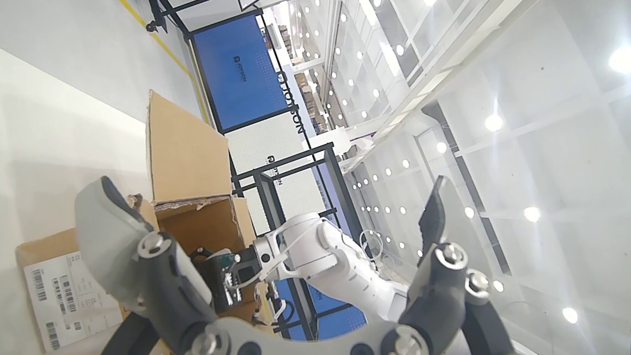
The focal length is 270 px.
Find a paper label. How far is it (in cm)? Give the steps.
Position in the image: (72, 309)
Edge pixels: (60, 256), (85, 338)
Size in pixels = sqrt((85 - 60)**2 + (338 - 256)**2) = 86 px
Physical size ~ 8.6 cm
Depth = focal length * physical size / size in pixels = 270 * 8.6 / 86 = 27.0 cm
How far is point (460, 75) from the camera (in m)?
4.578
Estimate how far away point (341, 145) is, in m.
5.702
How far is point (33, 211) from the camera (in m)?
0.288
